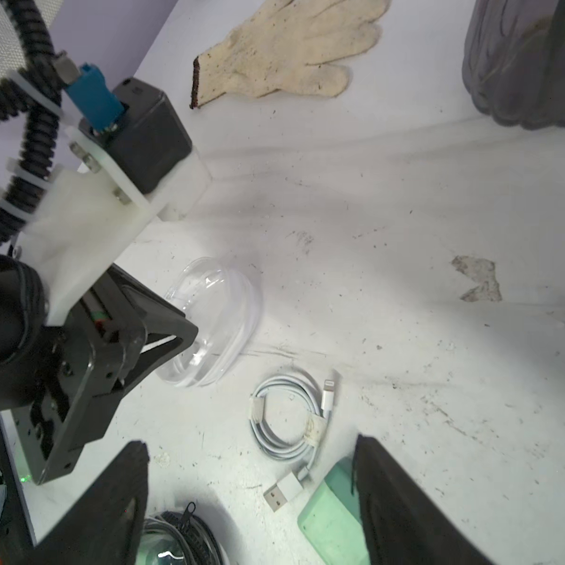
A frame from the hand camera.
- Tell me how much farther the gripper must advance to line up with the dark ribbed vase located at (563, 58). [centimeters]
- 13.9 centimeters
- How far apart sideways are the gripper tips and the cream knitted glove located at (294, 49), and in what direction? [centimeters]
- right 4.6 centimeters
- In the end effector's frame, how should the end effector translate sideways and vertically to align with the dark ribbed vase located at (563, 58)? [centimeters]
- right 16.9 centimeters; up 10.9 centimeters
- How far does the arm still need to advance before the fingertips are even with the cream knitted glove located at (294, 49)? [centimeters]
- 32.8 centimeters
